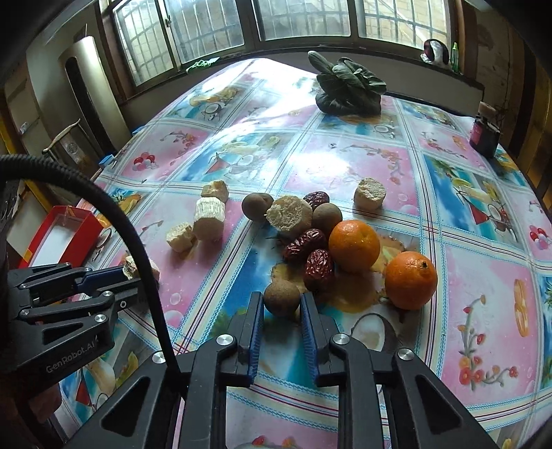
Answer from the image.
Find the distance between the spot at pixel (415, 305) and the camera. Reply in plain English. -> From where the picture was taken, the spot at pixel (415, 305) is about 3.9 inches away.
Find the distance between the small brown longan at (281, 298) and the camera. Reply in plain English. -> From where the picture was taken, the small brown longan at (281, 298) is about 4.5 inches away.
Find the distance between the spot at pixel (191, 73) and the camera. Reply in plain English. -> From where the picture was taken, the spot at pixel (191, 73) is about 39.6 inches away.
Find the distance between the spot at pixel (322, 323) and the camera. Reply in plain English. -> From where the picture was taken, the spot at pixel (322, 323) is about 3.6 inches away.
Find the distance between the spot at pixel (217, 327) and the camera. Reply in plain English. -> From where the picture was taken, the spot at pixel (217, 327) is about 5.0 inches away.
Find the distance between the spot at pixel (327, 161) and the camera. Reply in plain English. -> From where the picture was taken, the spot at pixel (327, 161) is about 8.4 inches away.
